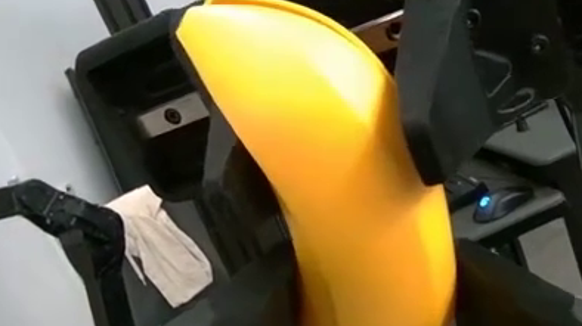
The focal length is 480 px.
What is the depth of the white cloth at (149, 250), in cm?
161.9
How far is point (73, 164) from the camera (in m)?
2.81
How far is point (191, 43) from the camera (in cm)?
8.4
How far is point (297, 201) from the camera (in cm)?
8.4
